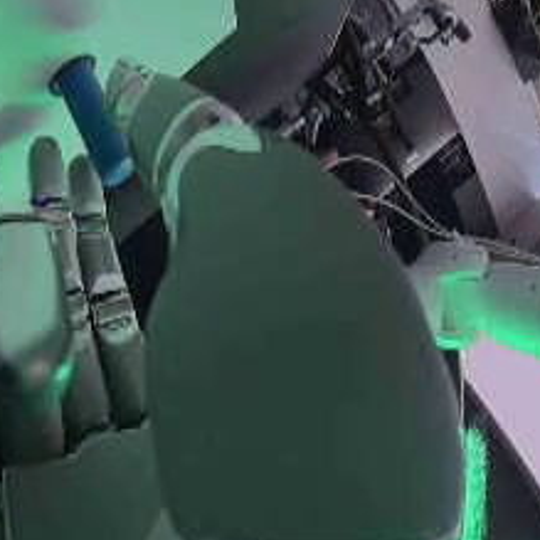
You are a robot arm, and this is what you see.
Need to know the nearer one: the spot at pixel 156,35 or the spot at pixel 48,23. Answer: The spot at pixel 48,23 is closer.
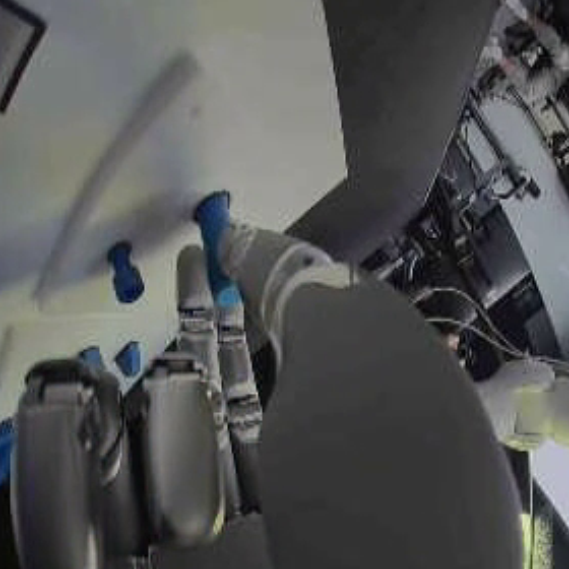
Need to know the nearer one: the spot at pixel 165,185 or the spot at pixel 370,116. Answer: The spot at pixel 165,185 is closer.
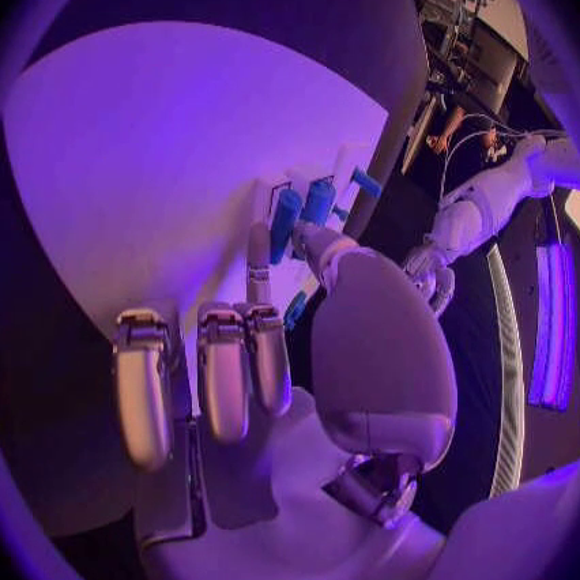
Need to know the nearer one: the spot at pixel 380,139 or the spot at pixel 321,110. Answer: The spot at pixel 321,110 is closer.
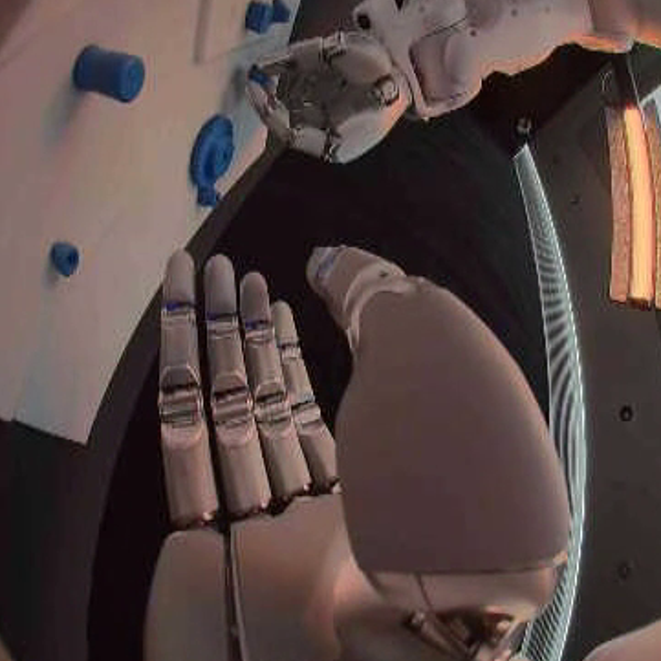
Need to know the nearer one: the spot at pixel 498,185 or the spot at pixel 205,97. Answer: The spot at pixel 205,97 is closer.
